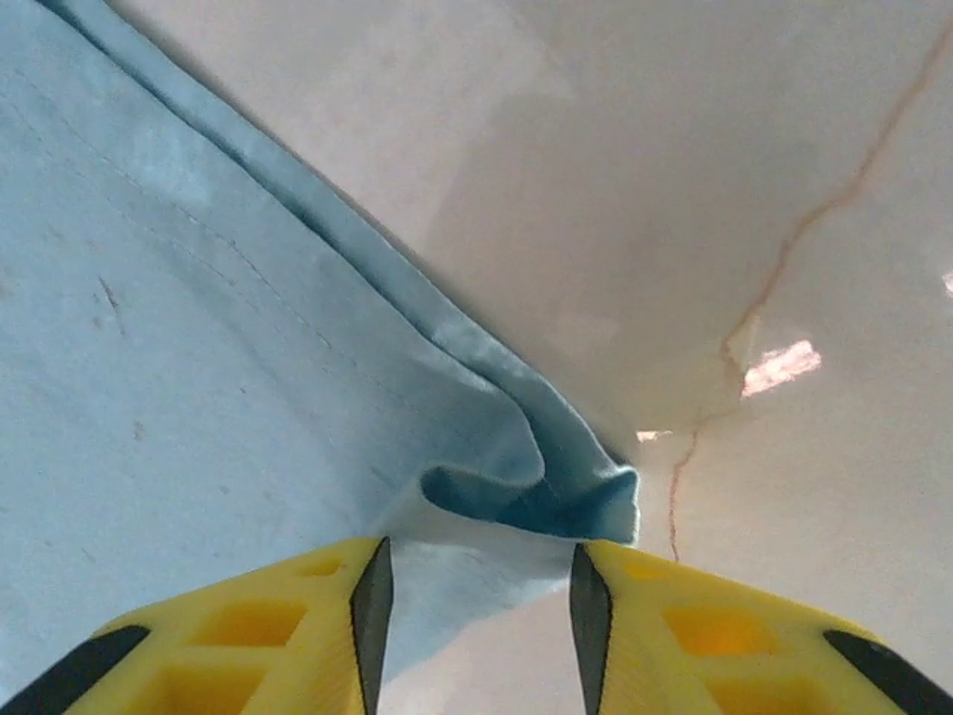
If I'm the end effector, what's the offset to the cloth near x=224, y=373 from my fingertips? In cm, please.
5.2 centimeters to the left, 1.7 centimeters up, 3.3 centimeters forward
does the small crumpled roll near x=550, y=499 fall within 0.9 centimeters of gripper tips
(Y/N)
N
